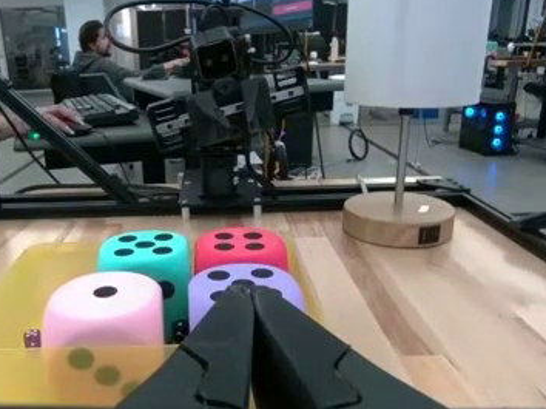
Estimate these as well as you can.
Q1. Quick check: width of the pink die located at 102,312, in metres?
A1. 0.079 m

